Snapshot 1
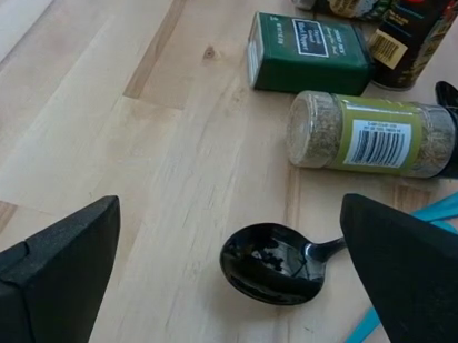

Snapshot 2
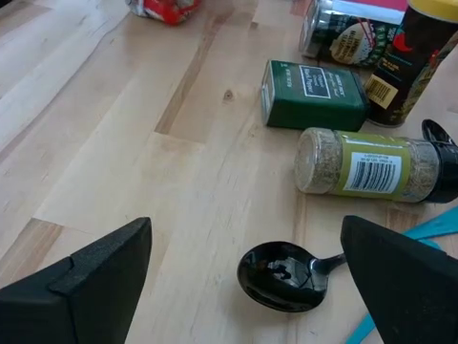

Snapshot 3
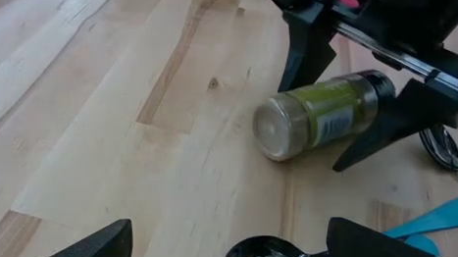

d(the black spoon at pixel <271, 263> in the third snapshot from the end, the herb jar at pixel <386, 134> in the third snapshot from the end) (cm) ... 10
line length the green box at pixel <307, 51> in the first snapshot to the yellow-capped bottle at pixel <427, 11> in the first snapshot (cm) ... 8
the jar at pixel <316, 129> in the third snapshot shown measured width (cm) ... 4
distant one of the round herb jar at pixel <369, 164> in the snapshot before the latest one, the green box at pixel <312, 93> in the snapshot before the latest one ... green box
